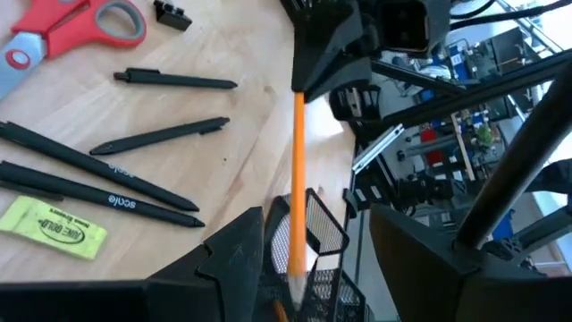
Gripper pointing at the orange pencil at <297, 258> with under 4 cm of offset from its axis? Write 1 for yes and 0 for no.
1
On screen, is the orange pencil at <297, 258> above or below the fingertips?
below
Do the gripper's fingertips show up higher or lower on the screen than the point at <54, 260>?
higher
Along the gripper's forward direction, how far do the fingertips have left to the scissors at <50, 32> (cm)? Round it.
10 cm
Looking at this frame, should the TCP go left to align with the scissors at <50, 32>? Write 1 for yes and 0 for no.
1
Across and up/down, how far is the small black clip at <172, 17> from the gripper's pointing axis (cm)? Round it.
left by 12 cm; up by 9 cm
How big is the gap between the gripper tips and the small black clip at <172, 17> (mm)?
262 mm
